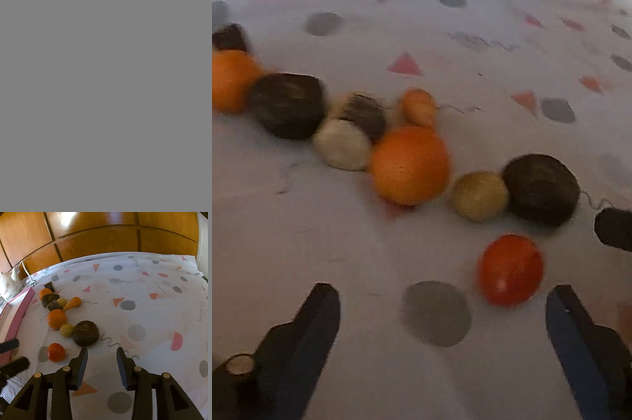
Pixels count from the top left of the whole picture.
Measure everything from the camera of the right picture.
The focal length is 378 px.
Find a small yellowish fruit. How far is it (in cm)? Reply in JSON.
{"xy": [480, 195], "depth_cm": 17.7}
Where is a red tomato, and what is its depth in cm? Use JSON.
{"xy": [509, 269], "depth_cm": 15.0}
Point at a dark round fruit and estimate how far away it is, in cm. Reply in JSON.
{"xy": [540, 189], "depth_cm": 18.6}
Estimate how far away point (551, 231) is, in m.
0.19
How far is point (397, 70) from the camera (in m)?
0.27
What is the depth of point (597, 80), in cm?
32.1
